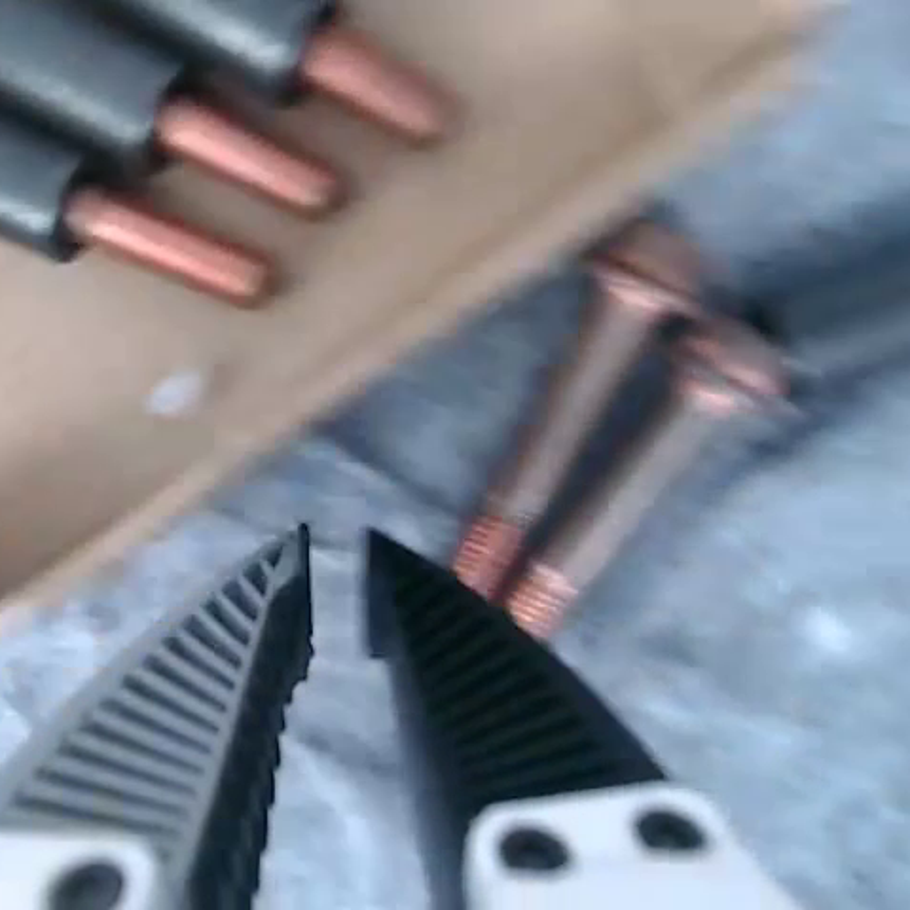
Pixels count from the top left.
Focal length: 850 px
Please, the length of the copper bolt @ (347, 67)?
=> About 2.3 centimetres
